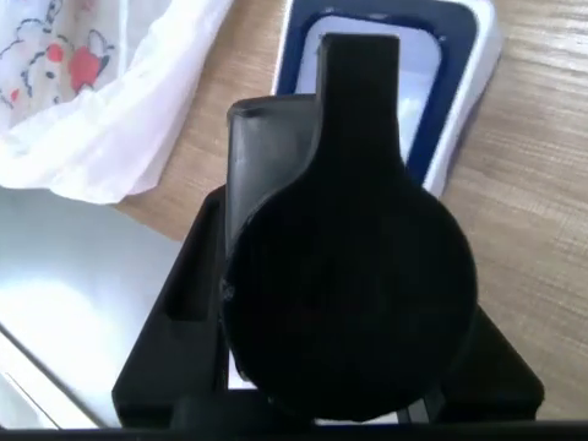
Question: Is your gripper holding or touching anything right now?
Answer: It seems to be holding the black round object with a handle.

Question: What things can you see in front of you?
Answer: A black round object with a handle, a white and dark blue box-like item, a white plastic bag with a red print, a wood-grain surface, a pale smooth surface and black gripper parts.

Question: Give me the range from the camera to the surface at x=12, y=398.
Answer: 1876 mm

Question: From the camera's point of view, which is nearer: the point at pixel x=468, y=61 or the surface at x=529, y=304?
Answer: the point at pixel x=468, y=61

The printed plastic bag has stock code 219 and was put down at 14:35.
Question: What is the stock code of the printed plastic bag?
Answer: 219

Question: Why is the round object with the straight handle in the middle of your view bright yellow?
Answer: It isn't yellow; it's black.

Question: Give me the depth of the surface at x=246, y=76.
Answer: 282 mm

